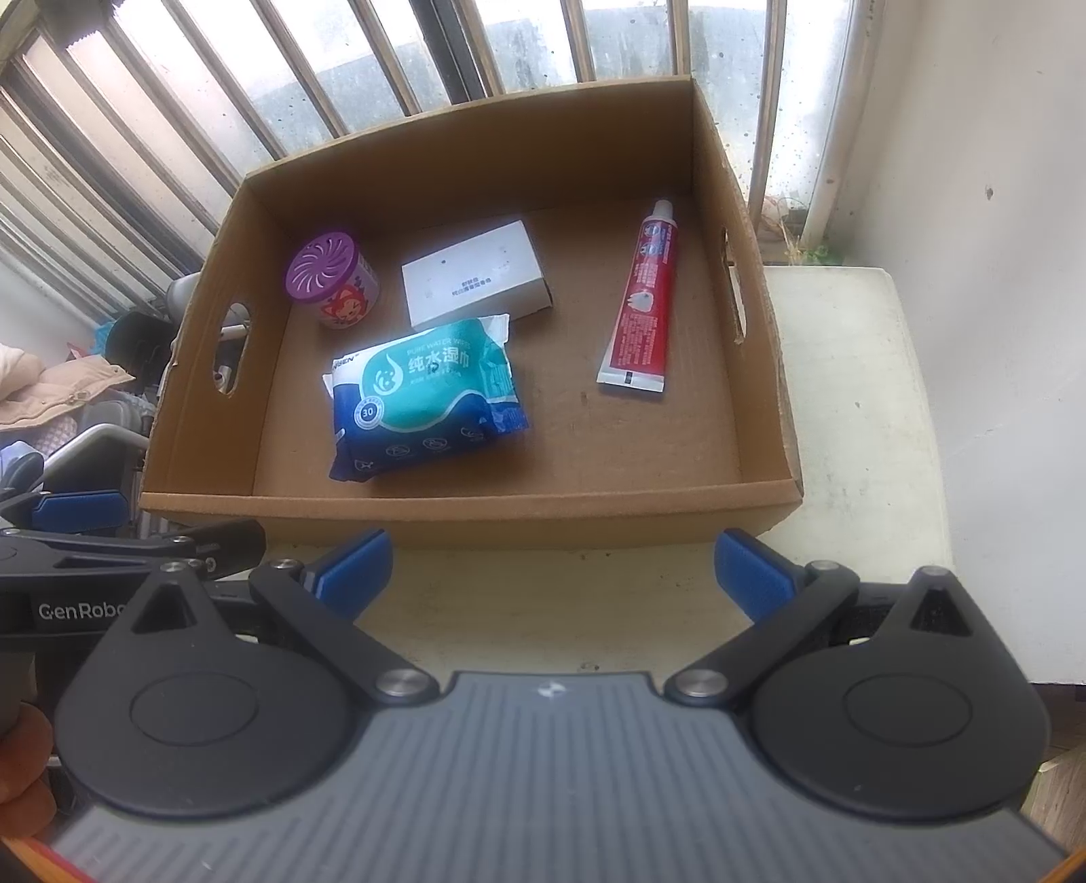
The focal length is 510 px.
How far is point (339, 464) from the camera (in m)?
0.309
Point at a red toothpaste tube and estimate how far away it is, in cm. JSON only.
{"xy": [635, 360], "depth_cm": 32.7}
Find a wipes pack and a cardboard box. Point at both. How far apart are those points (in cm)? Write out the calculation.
Wipes pack: pixel (432, 394), depth ≈ 29.0 cm
Cardboard box: pixel (488, 274), depth ≈ 34.6 cm
Gap in the image plane ≈ 9.2 cm
Depth gap = 34.6 - 29.0 = 5.6 cm
Distance = sqrt(gap in the image plane^2 + depth gap^2) = sqrt(9.2^2 + 5.6^2) = 10.8 cm
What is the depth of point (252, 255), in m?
0.364
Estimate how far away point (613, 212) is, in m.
0.388
